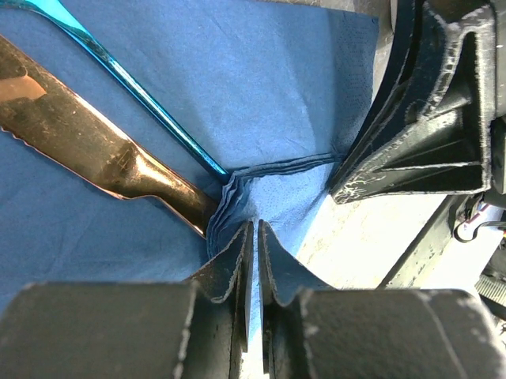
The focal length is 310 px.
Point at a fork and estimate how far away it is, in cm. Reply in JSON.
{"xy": [130, 83], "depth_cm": 10.0}
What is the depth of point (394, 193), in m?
0.177
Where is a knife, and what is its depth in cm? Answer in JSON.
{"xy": [43, 114], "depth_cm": 8.9}
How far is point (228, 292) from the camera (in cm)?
7.2
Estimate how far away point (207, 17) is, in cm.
11.1
